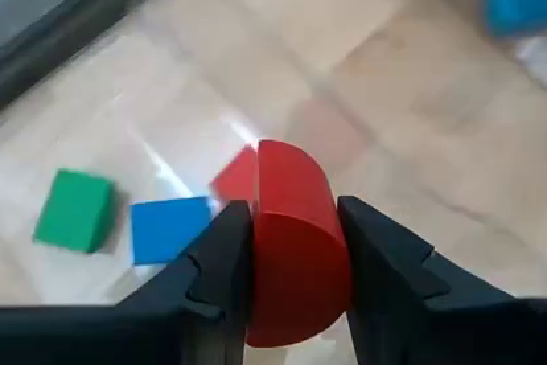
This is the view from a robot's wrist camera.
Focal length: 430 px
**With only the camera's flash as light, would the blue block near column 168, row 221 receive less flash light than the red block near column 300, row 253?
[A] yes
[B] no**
A

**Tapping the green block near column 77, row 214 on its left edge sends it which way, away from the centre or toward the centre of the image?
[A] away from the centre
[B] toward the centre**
B

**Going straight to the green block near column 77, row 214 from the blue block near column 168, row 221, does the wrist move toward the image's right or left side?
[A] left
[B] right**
A

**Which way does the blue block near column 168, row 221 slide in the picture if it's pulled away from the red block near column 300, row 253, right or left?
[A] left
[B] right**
A

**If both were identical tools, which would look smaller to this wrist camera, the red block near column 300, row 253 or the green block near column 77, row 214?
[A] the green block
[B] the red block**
A

